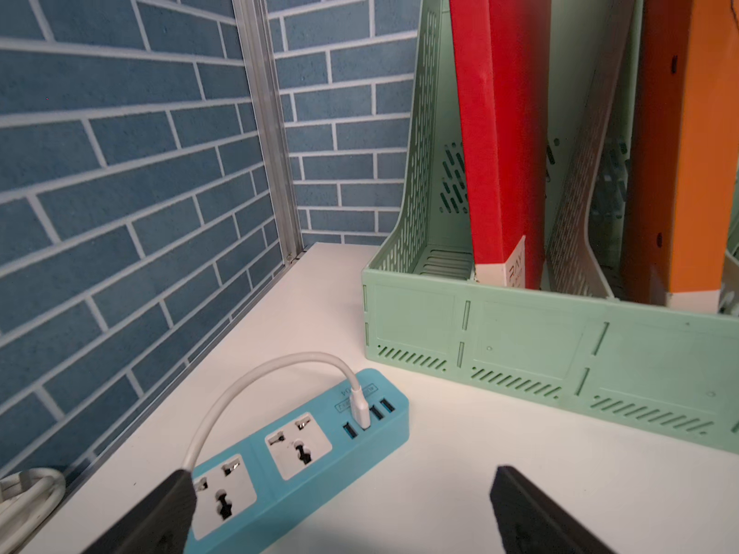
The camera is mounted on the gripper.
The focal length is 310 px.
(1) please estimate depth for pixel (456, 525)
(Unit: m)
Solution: 0.175
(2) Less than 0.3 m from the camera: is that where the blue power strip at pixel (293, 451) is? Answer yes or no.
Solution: yes
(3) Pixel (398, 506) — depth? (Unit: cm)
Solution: 18.3
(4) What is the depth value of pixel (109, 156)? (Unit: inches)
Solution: 10.5
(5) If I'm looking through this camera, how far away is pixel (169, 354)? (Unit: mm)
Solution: 340
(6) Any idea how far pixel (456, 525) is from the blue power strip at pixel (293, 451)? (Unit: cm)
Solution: 10.2
